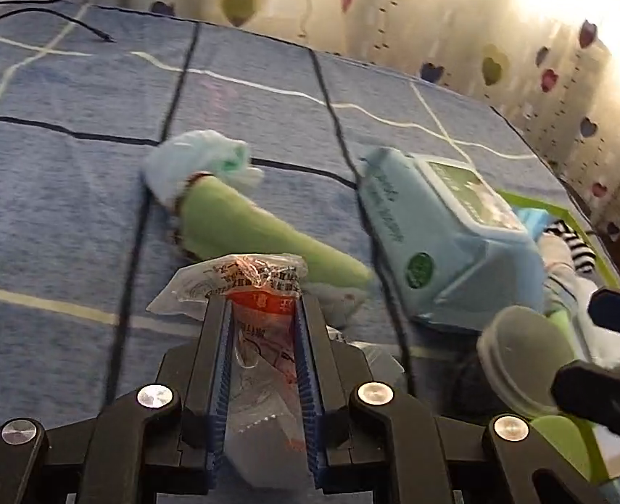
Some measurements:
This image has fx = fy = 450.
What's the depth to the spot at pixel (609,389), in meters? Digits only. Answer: 0.114
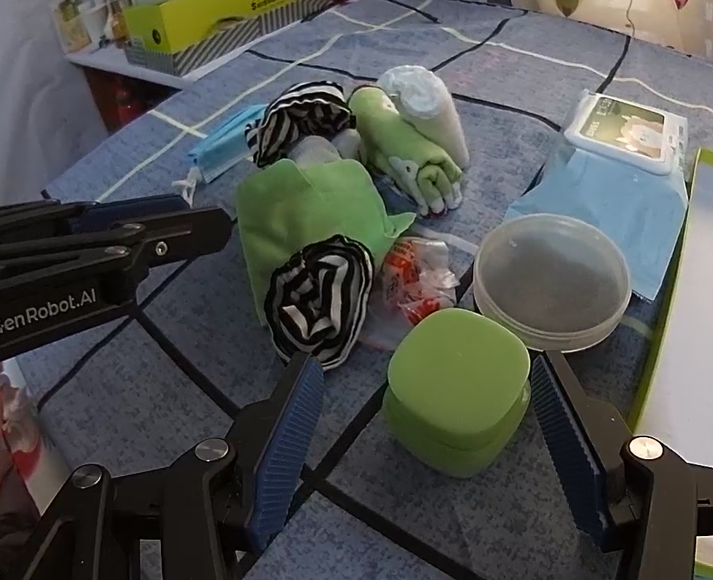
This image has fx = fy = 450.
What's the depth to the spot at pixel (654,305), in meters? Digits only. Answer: 0.212
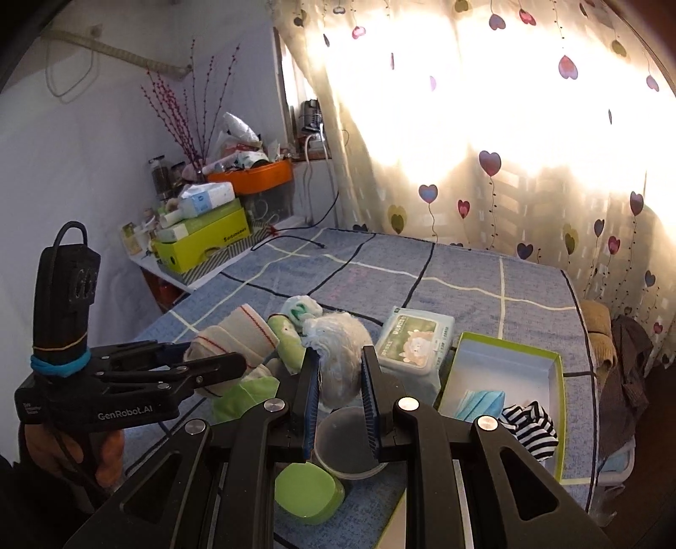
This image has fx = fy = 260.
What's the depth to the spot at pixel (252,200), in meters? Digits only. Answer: 0.776
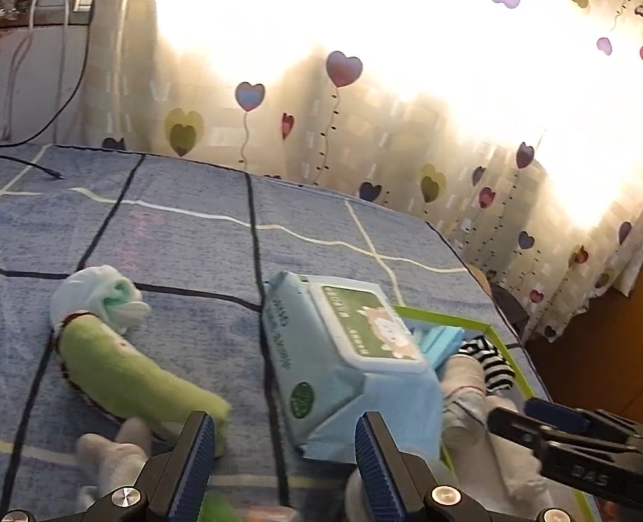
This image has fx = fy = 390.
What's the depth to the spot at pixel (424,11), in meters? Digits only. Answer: 0.567
